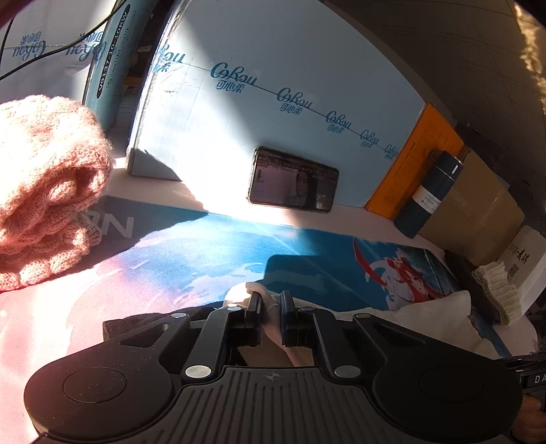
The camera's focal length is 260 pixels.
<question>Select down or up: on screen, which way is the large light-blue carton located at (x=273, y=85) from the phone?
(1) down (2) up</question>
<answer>(2) up</answer>
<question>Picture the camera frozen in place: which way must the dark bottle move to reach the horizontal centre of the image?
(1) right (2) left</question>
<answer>(2) left</answer>
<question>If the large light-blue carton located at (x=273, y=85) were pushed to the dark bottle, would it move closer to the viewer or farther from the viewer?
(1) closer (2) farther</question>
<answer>(2) farther</answer>
